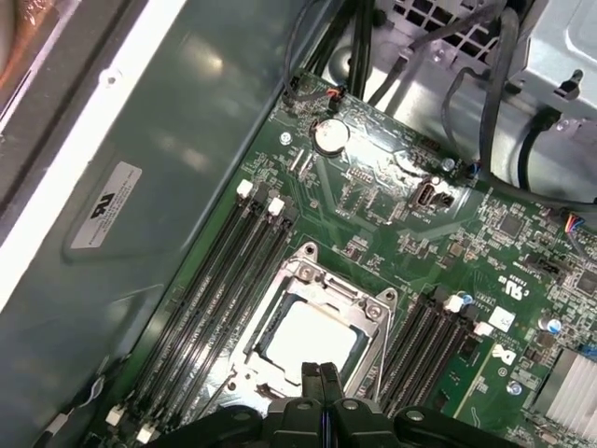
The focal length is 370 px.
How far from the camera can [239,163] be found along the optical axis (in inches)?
8.95

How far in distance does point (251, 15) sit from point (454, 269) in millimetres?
176

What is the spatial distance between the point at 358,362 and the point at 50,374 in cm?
15.3

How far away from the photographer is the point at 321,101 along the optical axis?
0.228m

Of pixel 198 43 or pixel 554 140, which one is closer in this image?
pixel 198 43

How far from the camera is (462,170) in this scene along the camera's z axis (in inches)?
8.89

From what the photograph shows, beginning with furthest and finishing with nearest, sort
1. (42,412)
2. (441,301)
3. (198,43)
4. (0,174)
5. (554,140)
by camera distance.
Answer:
(554,140)
(441,301)
(42,412)
(198,43)
(0,174)

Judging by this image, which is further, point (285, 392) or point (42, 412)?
point (285, 392)

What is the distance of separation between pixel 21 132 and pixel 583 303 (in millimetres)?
282

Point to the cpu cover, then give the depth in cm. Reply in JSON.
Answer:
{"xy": [331, 284], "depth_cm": 21.7}

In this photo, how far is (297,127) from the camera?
0.227 meters

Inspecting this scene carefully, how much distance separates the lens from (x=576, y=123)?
0.238 metres

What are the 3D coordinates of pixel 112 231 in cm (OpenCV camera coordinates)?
(-6.4, 0.1, 12.7)

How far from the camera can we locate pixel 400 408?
21.6cm

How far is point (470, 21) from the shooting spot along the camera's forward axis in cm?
20.5

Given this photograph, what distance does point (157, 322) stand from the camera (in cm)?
22.2

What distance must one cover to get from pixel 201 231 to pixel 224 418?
140mm

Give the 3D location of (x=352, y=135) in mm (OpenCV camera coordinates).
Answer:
(33, -57, 227)
